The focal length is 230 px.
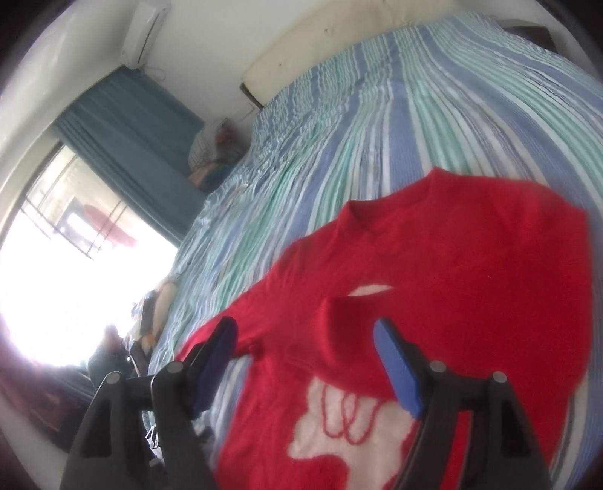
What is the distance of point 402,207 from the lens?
0.249 metres

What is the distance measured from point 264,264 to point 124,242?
274.2 centimetres

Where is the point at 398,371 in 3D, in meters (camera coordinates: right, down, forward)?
(0.038, 0.045, 0.079)

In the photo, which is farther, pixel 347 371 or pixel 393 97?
pixel 393 97

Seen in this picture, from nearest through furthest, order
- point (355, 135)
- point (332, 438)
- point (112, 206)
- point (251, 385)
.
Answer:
point (332, 438), point (251, 385), point (355, 135), point (112, 206)

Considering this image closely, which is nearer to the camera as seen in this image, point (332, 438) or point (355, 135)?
point (332, 438)

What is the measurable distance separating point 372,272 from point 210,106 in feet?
7.840

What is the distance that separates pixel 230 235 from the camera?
653 millimetres

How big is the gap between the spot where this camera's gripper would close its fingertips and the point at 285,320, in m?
0.167

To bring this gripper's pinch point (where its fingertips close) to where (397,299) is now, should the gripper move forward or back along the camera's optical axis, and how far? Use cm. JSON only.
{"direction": "forward", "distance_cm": 6.6}

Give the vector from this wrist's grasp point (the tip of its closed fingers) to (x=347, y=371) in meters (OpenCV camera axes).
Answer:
(0.039, 0.066, 0.063)

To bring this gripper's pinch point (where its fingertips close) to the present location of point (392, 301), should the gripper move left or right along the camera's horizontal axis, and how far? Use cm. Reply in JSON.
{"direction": "right", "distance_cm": 8.0}

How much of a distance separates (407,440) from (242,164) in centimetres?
142.2

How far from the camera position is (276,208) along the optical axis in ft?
1.714

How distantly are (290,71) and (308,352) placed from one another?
5.342 ft

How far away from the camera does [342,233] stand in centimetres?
30.3

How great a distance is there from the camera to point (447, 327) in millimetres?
149

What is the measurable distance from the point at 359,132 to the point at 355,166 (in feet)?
0.506

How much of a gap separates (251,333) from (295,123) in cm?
105.0

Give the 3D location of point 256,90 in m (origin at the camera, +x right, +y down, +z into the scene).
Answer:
(-0.362, -1.301, 1.422)

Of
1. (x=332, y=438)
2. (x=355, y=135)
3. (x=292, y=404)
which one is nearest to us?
(x=332, y=438)

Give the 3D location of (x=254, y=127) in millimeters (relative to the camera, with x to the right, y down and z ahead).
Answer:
(-375, -1003, 1543)

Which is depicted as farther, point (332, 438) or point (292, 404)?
point (292, 404)

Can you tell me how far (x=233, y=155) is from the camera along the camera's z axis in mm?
2036

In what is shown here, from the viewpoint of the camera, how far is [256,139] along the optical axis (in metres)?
1.466

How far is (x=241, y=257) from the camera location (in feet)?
1.644

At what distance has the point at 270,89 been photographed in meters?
1.354
